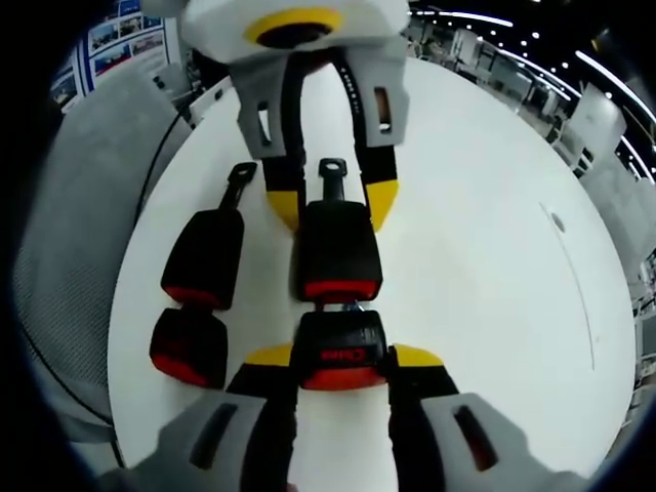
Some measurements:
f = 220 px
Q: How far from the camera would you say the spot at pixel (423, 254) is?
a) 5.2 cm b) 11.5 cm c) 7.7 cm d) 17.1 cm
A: d
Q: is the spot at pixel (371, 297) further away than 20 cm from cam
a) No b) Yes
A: a
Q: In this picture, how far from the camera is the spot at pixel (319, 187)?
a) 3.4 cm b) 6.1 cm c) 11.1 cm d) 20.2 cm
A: d
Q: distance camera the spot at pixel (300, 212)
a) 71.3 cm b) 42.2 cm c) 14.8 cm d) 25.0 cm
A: c
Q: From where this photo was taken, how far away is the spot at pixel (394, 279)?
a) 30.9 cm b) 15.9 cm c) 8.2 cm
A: b
